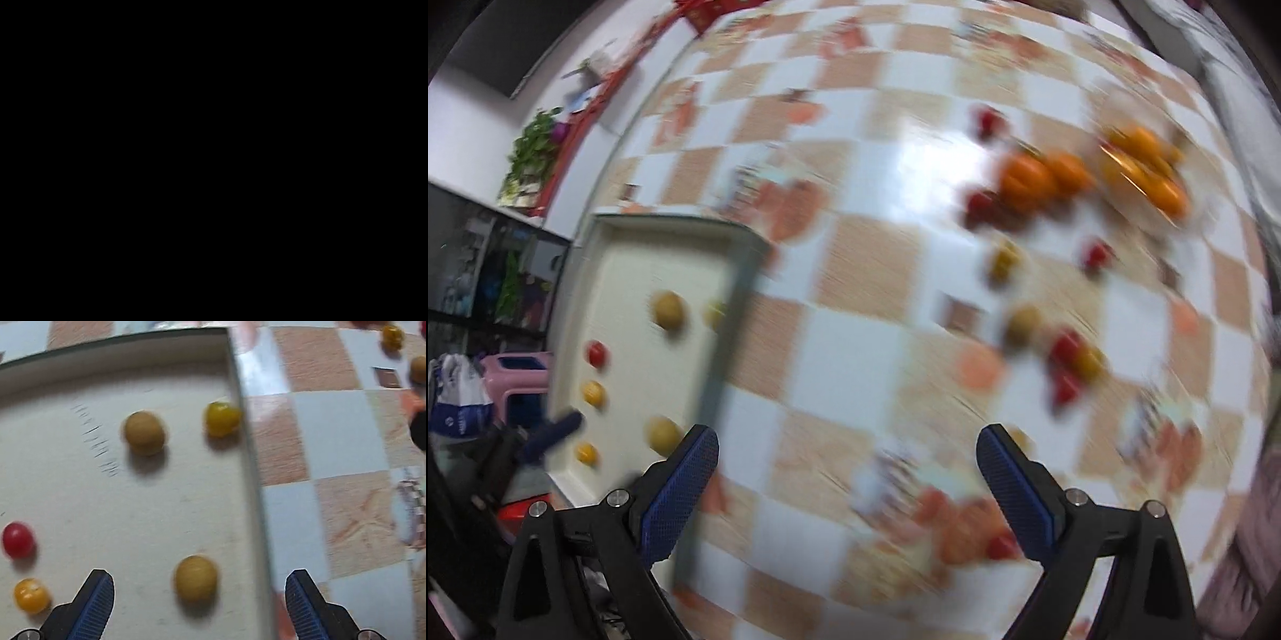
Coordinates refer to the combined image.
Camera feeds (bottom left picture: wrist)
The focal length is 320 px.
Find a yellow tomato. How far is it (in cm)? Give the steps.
Location: (223, 418)
Opposite edges: (219, 440), (224, 401)
Size in the image = sqrt((224 - 219)^2 + (440 - 401)^2) = 39 px
True size ≈ 2.4 cm
Distance = focal length * true size / size in the image = 320 * 2.4 / 39 = 19.7 cm
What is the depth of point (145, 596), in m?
0.181
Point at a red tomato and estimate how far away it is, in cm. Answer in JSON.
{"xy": [18, 538], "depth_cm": 17.3}
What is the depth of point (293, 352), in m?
0.227
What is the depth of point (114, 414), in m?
0.212
